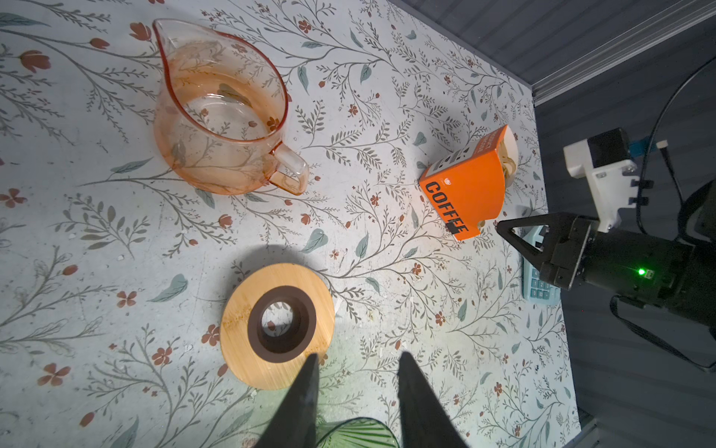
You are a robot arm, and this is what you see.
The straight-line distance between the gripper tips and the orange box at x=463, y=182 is 28.0 centimetres.
